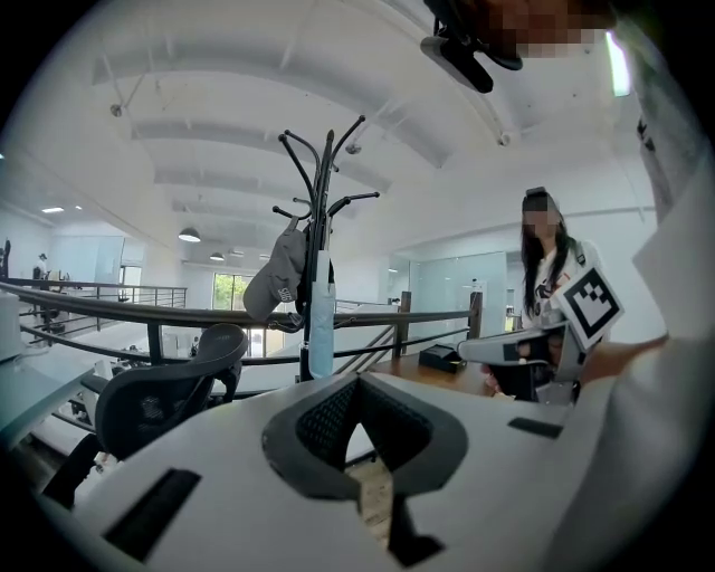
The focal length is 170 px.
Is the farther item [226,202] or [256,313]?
[226,202]

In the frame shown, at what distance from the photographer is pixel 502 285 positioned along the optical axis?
3.12m

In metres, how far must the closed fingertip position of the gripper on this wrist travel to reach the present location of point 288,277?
0.35

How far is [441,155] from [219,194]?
16.675ft

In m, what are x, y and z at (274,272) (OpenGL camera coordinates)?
(-0.207, 0.037, -0.395)

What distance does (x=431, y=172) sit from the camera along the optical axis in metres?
2.82

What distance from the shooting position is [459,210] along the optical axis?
2.37 meters

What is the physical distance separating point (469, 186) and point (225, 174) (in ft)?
16.18

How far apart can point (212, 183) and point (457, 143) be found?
5.21 meters

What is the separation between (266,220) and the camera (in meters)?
4.54

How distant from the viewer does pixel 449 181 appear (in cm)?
244.9

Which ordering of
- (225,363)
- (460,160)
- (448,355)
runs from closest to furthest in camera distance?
(225,363), (448,355), (460,160)

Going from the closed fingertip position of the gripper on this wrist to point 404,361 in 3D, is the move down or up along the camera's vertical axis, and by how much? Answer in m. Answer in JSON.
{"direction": "down", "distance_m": 0.449}

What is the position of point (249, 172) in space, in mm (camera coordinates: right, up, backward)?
(-2390, 2542, -2942)

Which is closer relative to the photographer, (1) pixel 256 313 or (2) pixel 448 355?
(1) pixel 256 313

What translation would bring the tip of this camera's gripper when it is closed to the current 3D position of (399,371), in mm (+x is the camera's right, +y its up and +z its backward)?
(233, -436, -790)

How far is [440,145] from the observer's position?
2176 millimetres

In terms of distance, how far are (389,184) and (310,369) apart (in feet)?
13.41

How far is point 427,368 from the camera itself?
0.93 meters

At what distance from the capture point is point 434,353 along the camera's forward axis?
95.4 cm

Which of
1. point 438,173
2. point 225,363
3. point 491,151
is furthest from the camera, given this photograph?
point 438,173

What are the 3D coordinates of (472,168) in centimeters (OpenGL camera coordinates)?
(187.3, 195.0, -210.8)

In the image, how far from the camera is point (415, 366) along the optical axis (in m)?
0.96

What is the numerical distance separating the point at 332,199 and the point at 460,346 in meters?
4.61

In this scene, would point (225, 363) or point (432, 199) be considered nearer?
point (225, 363)

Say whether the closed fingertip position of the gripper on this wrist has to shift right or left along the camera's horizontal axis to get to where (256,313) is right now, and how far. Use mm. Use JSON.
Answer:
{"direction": "left", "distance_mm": 269}

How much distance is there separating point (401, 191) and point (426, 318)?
310.7 centimetres
